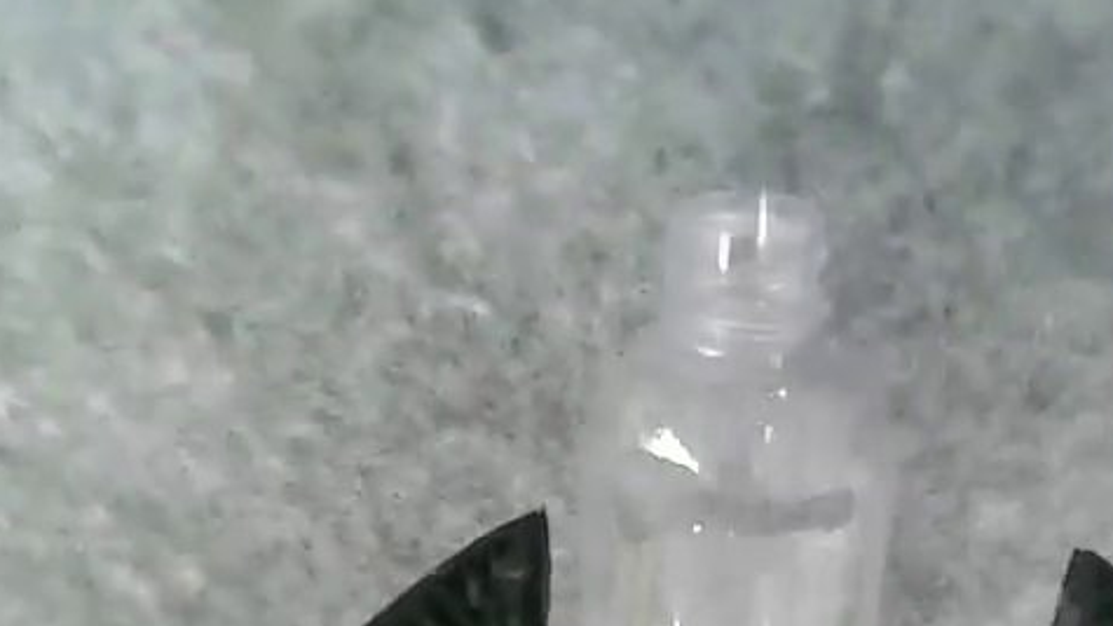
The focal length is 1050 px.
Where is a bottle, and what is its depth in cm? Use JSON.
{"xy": [736, 456], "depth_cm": 15.4}
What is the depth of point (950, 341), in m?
0.156
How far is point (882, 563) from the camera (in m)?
0.173
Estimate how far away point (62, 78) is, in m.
0.144
